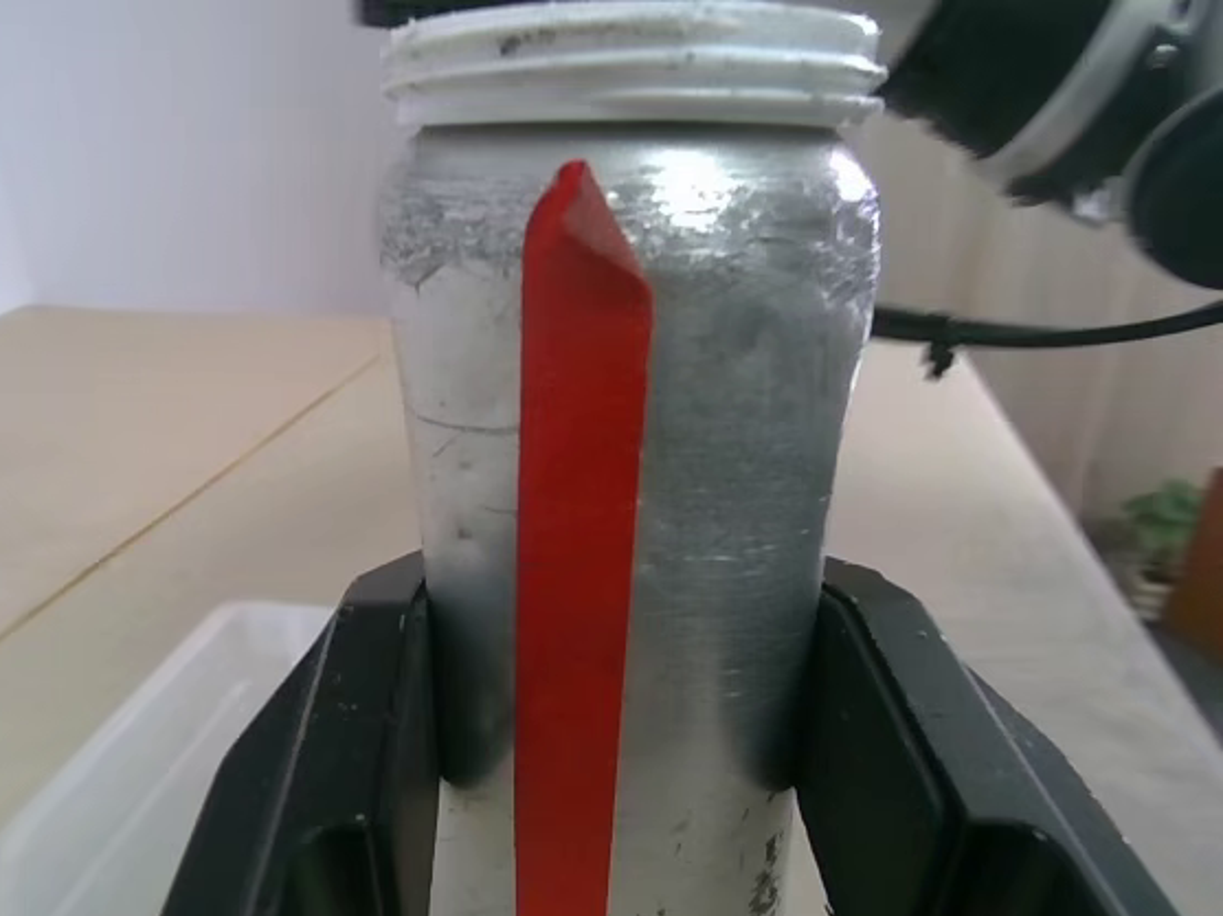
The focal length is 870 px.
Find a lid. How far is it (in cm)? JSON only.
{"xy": [591, 60], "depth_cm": 6.1}
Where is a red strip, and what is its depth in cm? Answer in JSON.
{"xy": [587, 297], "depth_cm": 6.2}
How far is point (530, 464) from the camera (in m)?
0.066
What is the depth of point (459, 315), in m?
0.068
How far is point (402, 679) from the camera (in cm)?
7.4
